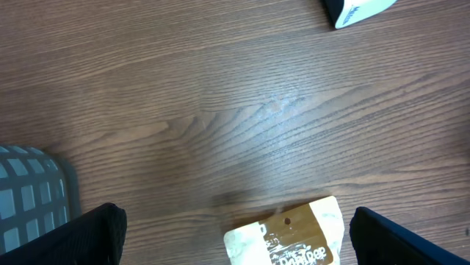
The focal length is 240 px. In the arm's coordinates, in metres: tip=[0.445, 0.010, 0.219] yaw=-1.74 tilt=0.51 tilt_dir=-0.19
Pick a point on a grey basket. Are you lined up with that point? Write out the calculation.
Grey basket: at (40, 205)
Spot straight below the gripper: (233, 168)
Offset right in the picture ≈ -0.189 m
Offset up in the picture ≈ -0.030 m
Picture right, in the arm's axes = (cos(yaw), sin(yaw)) = (cos(-1.74), sin(-1.74)) = (-0.168, -0.986)
Picture up, in the arm's axes = (-sin(yaw), cos(yaw)) = (0.986, -0.168)
Move = offset right × picture right + offset up × picture up = -0.189 × (-0.168, -0.986) + (-0.030) × (0.986, -0.168) = (0.002, 0.191) m
Goal = tip + move = (0.445, 0.010) + (0.002, 0.191) = (0.447, 0.201) m
Distance to move = √(0.002² + 0.191²) = 0.191 m
Lined up (within 0.02 m)? 0.191 ≥ 0.02, so no
